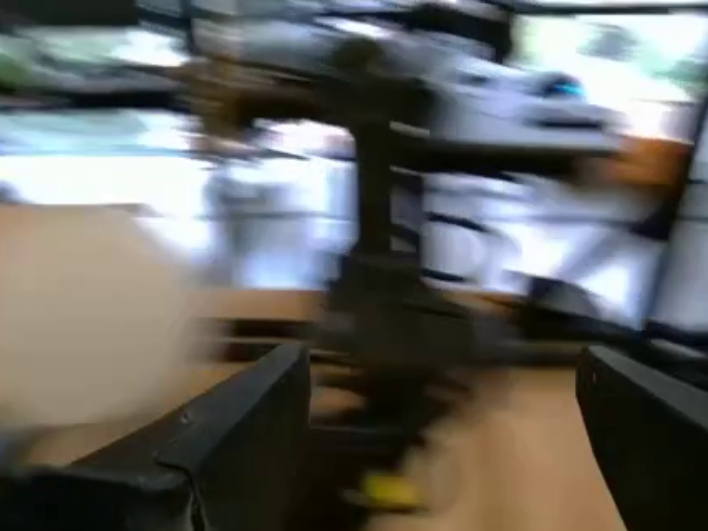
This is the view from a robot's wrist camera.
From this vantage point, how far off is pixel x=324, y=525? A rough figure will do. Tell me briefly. Roughly 10 inches.
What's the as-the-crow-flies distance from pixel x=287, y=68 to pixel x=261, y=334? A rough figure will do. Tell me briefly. 18 inches or so.
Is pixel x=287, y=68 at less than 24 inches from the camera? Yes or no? no
